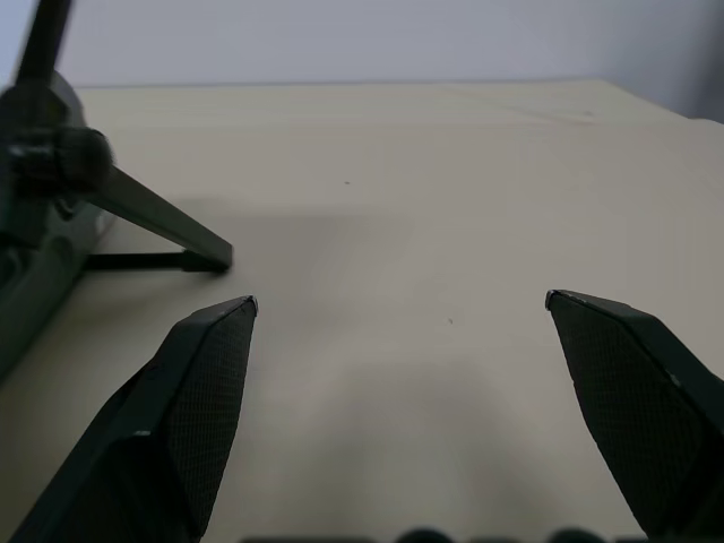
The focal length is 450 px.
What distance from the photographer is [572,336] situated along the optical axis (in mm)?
93

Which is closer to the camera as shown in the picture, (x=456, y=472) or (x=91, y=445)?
(x=91, y=445)

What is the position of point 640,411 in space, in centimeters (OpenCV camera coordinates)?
(4.6, 2.2, 7.1)

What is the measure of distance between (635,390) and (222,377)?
7.0 cm

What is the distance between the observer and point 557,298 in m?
0.10

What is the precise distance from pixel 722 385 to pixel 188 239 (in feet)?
0.54

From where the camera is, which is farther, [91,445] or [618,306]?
[618,306]

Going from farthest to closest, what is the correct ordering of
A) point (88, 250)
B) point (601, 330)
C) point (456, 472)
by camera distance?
point (88, 250)
point (456, 472)
point (601, 330)

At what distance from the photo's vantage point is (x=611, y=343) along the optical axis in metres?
0.08

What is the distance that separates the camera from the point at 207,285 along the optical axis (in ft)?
0.66

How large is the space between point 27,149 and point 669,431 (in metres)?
0.14

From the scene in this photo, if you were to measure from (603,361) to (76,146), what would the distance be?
120 mm

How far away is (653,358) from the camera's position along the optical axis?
2.71 inches

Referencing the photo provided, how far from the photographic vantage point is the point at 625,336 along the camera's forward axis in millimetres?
74

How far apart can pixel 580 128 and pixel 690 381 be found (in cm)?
39.5

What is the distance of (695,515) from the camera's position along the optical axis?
0.205 ft

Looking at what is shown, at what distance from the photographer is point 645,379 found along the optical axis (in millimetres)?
70

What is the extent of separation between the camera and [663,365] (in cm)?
6.7

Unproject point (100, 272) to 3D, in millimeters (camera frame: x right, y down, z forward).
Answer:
(-121, 0, 209)

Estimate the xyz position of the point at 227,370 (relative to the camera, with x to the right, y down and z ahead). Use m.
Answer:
(-0.024, 0.019, 0.083)

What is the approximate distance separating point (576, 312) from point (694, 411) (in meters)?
0.03

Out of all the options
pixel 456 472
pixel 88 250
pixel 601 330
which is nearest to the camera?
pixel 601 330
